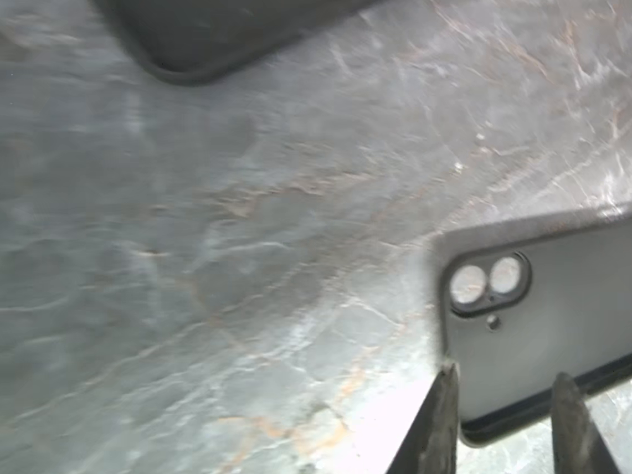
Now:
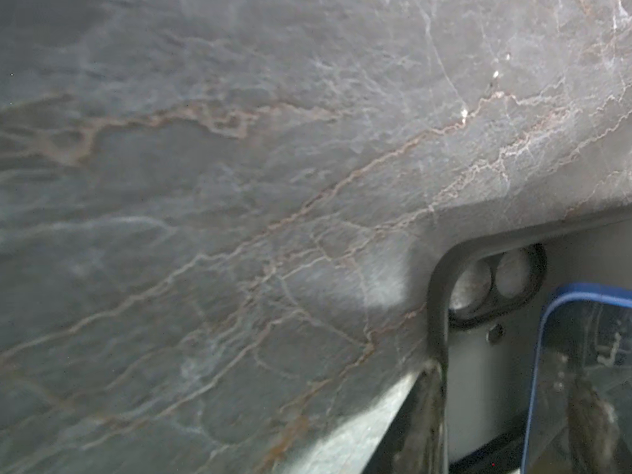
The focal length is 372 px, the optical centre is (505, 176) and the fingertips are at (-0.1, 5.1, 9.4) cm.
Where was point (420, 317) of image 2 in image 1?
[436, 308]
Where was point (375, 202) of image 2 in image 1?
[401, 229]
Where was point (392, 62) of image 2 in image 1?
[407, 140]
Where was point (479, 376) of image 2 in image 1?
[483, 356]
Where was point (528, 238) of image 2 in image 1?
[513, 250]
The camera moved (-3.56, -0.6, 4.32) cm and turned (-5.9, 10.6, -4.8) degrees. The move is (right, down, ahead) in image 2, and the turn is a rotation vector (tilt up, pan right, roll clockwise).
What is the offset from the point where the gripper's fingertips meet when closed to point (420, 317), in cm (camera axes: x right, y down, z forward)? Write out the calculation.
In image 1: (436, 308)
Lens distortion: small
With the camera's turn undone = (436, 308) rotated by (5.9, -10.6, 4.8) degrees = (355, 263)
Disparity in x = 355 - 420 = -65 px
Pixels from centre = 355 - 505 = -150 px
Depth = (focal length * move right - pixels from centre * move ahead) / disparity = (372 * (-3.56) - (-150) * 4.32) / (-65) = (-1324.32 - (-648)) / (-65) = -676.32 / (-65) = 10.4 cm
Right of the camera ≈ -2.4 cm
Down from the camera ≈ 3.6 cm
From the fingertips = (right, down, depth) - fingertips = (-2.4, 3.6, 10.4) - (-0.1, 5.1, 9.4) = (-2.3, -1.5, 1.0) cm
Would the fingertips close on that exact spot? maybe
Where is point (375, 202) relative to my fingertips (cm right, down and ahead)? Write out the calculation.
In image 1: (401, 229)
Lens distortion: small
With the camera's turn undone = (401, 229) rotated by (5.9, -10.6, 4.8) degrees = (320, 180)
Disparity in x = 320 - 375 = -55 px
Pixels from centre = 320 - 505 = -185 px
Depth = (focal length * move right - pixels from centre * move ahead) / disparity = (372 * (-3.56) - (-185) * 4.32) / (-55) = (-1324.32 - (-799.2)) / (-55) = -525.12 / (-55) = 9.5 cm
Right of the camera = (x - centre x) * depth / focal length = (375 - 505) * 9.5 / 372 = -3.3 cm
Down from the camera = (y - centre y) * depth / focal length = (202 - 176) * 9.5 / 372 = 0.7 cm
From the fingertips = (right, down, depth) - fingertips = (-3.3, 0.7, 9.5) - (-0.1, 5.1, 9.4) = (-3.2, -4.4, 0.1) cm
Would the fingertips close on that exact spot? no
